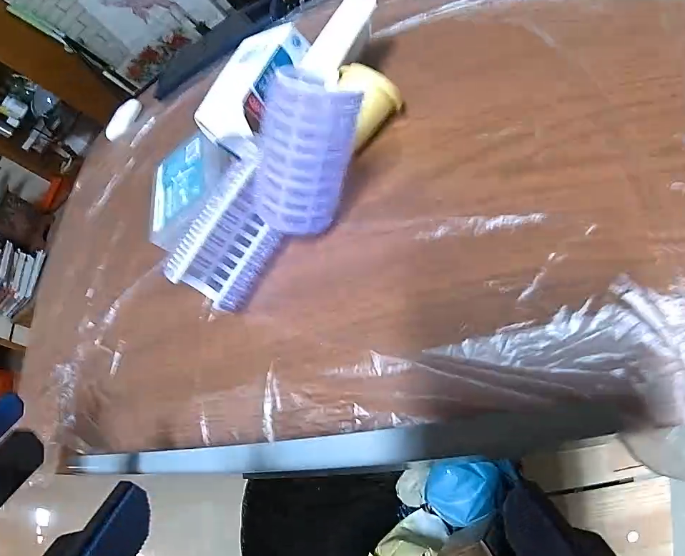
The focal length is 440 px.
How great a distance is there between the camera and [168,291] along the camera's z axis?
0.268m

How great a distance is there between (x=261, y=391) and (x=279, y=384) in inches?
0.43

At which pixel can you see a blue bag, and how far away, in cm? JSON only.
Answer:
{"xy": [465, 492], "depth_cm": 36.3}

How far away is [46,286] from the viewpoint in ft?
1.384

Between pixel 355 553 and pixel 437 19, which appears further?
pixel 355 553

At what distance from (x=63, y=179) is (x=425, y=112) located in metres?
2.126

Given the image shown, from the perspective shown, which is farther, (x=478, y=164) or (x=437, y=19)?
(x=437, y=19)

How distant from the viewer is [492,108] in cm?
19.8

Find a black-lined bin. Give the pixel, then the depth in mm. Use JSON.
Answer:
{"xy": [294, 552], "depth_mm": 342}

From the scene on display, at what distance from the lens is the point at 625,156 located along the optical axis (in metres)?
0.152

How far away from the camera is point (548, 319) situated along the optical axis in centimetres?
14.3

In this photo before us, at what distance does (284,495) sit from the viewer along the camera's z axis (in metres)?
0.348

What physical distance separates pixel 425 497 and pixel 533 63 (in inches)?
15.49

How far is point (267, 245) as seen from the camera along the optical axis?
0.214 m

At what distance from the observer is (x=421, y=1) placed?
0.901ft

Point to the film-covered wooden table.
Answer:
(565, 138)

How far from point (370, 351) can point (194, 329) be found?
0.372 feet

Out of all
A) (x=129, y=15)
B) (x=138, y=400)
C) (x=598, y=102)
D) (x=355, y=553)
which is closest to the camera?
(x=598, y=102)

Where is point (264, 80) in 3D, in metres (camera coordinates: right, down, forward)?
(-0.044, -0.120, 0.242)

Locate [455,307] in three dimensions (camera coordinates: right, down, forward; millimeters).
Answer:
(43, 10, 164)
